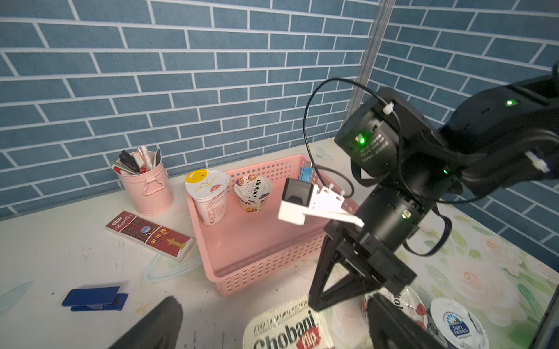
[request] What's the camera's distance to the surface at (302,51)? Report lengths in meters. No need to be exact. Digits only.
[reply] 0.60
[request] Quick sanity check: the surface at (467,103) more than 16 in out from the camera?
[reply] No.
